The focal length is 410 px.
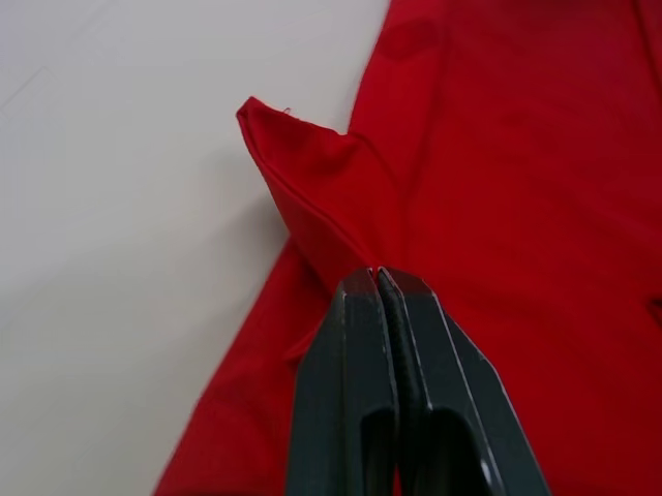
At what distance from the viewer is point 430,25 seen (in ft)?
0.781

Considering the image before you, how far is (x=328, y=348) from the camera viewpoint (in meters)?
0.066

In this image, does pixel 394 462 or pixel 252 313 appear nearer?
pixel 394 462

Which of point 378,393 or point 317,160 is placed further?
point 317,160

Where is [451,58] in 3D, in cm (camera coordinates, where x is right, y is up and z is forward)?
(6.8, 10.6, 22.8)

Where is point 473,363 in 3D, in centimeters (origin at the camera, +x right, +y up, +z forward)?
(2.2, -1.8, 6.4)

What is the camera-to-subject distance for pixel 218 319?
14.3 centimetres

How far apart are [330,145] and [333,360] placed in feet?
0.393

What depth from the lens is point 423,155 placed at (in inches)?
7.46

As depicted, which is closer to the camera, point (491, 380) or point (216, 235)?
point (491, 380)

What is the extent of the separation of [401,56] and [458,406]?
8.36 inches

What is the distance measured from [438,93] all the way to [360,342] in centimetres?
18.7

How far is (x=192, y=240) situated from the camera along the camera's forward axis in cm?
15.3

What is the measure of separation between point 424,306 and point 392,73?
179 mm

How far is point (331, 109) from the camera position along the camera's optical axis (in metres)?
0.180

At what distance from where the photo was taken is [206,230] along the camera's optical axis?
154 mm

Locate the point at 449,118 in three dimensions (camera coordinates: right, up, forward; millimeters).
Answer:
(61, 66, 208)

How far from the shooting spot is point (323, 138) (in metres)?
0.166

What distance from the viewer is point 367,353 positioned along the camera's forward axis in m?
0.061

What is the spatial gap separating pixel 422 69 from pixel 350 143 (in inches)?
3.13
